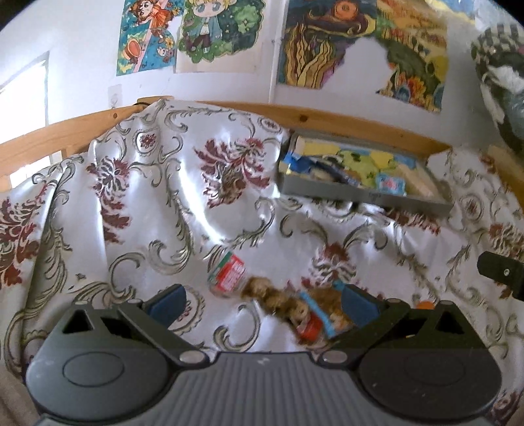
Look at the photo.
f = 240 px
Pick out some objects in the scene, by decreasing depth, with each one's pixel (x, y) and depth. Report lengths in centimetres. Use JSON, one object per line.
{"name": "orange round object", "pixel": [132, 49], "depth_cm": 55.6}
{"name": "colorful poster", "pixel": [215, 35], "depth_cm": 53.5}
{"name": "dark blue pen", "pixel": [338, 174], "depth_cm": 43.2}
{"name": "blue packet", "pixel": [385, 183], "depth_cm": 43.1}
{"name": "gray rectangular tray", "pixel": [289, 184], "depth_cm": 42.9}
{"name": "clear plastic bottle", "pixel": [228, 279], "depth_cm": 28.3}
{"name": "brown plush toy", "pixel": [292, 308], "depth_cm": 26.8}
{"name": "orange round object", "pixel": [425, 305], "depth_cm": 26.3}

